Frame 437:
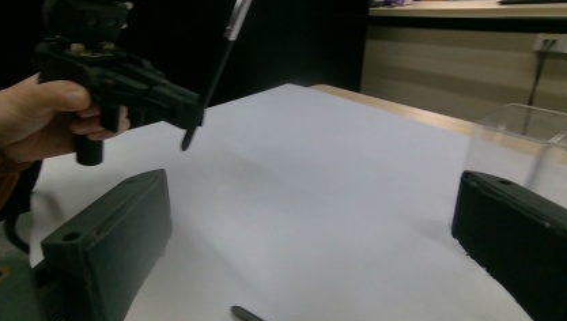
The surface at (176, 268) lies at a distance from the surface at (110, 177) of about 19.9 cm.
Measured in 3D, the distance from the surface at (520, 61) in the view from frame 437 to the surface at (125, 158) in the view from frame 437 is 145.3 cm.
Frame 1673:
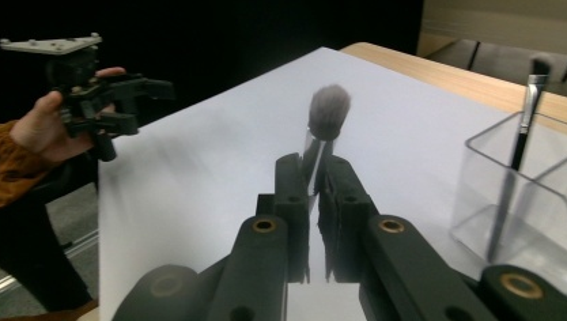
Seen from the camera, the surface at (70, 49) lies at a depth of 32.3 cm.
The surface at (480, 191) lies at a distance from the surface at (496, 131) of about 4.5 cm.
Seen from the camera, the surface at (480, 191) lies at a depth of 20.4 cm.
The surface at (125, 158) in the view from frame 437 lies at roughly 42.1 cm from the camera.
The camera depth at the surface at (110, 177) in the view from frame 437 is 37.7 cm.
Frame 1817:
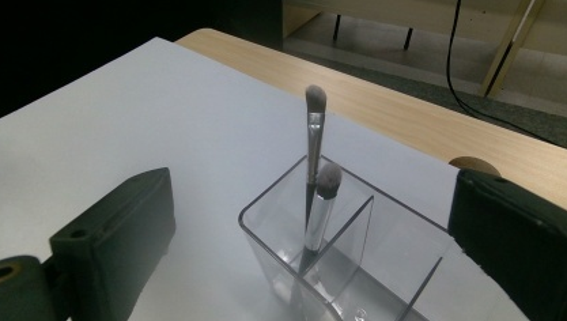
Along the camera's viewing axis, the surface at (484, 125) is 33.7 cm out.
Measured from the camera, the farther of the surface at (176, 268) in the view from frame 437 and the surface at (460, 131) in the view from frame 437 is the surface at (460, 131) in the view from frame 437.
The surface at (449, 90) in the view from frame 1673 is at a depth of 45.9 cm.
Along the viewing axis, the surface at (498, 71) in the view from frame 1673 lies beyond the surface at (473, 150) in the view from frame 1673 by 141.2 cm.
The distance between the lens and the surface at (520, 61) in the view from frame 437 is 117.7 cm.
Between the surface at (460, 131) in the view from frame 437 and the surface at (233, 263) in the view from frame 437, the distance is 41.3 cm.
